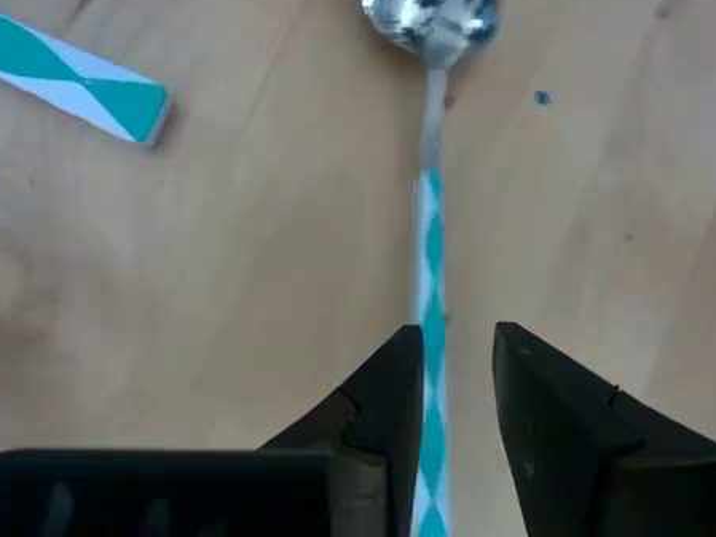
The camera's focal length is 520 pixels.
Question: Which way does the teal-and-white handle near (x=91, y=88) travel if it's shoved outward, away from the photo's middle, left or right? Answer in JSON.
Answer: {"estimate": "left"}

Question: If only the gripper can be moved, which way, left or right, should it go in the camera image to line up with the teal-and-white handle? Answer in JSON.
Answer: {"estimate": "left"}

